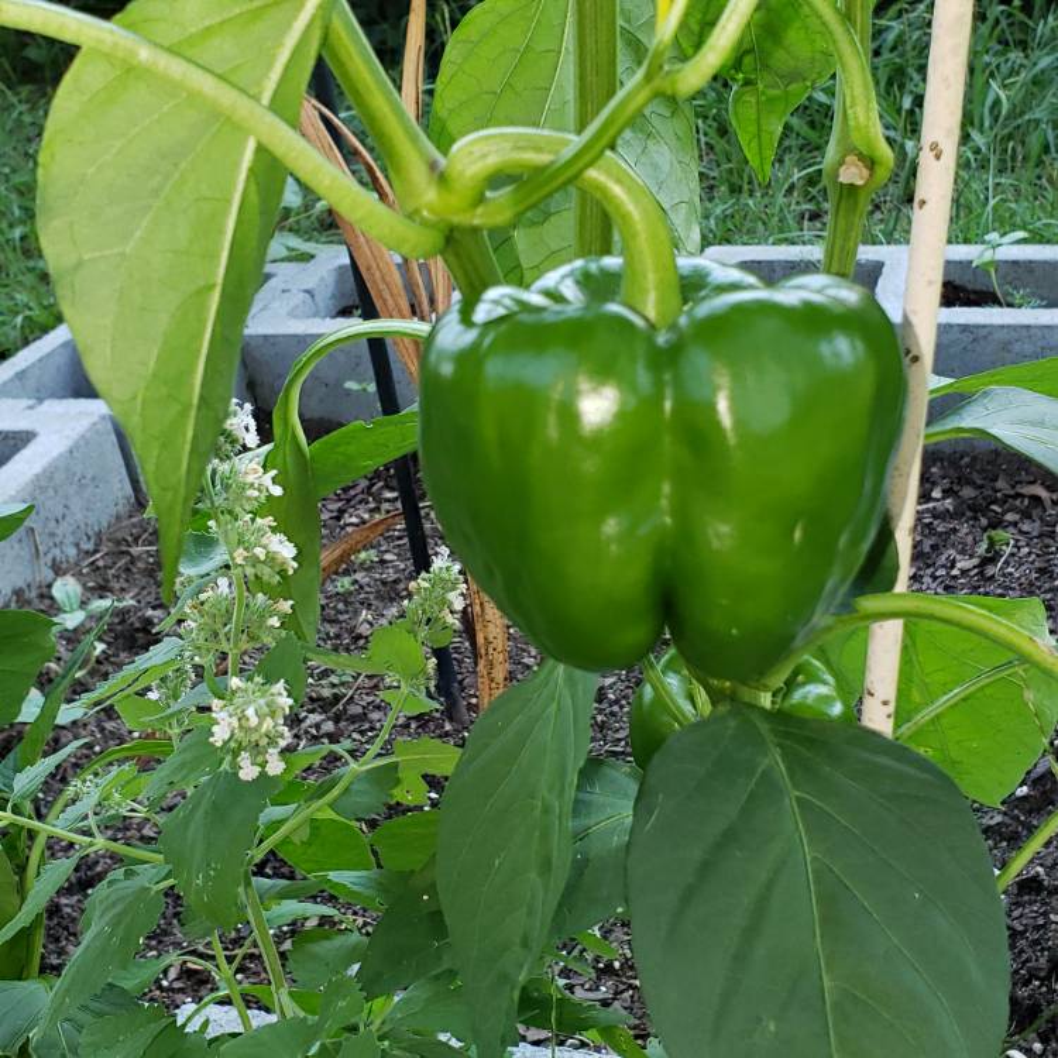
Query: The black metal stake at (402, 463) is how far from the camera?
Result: ~85.7 cm.
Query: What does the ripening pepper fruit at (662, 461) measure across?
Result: ~7.8 cm.
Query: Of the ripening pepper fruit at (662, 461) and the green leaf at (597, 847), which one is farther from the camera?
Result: The green leaf.
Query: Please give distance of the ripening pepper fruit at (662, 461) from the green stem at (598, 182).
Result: ~4.8 cm.
